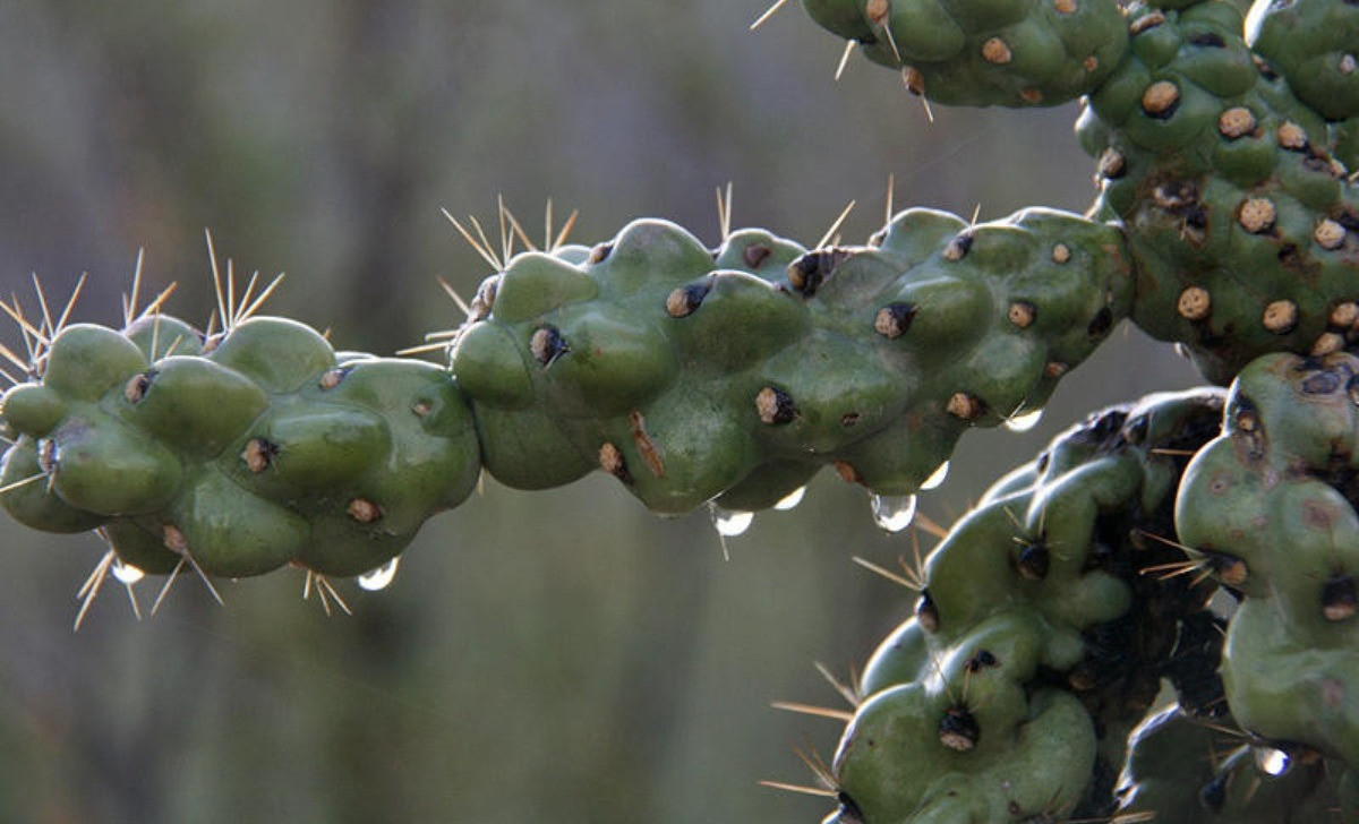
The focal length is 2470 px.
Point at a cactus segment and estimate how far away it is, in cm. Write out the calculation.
Location: (783, 351)
Edge pixels: (468, 394), (1126, 301)
Apparent size = sqrt((1126 - 468)**2 + (394 - 301)**2) = 665 px
True size ~ 7.6 cm
Distance = focal length * true size / apparent size = 2470 * 7.6 / 665 = 28.2 cm
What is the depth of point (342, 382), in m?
0.279
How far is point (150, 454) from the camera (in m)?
0.266
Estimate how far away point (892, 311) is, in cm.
28.3
